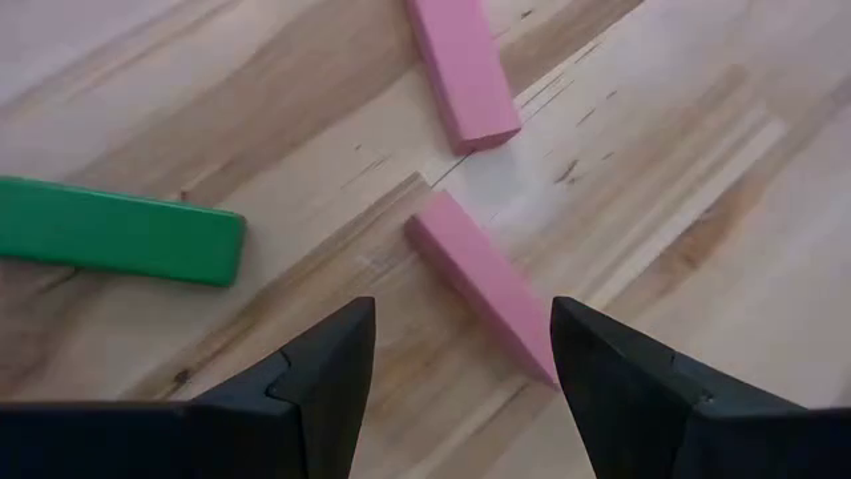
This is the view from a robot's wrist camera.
If the image is turned a quarter turn counterclockwise, does the green block at (120, 232) end up higher or lower than the pink block at (482, 282)?
A. lower
B. higher
A. lower

Nudge the green block at (120, 232) a little leftward in the picture: are the pink block at (482, 282) and the green block at (120, 232) then further apart or closer together?
A. further apart
B. closer together
A. further apart

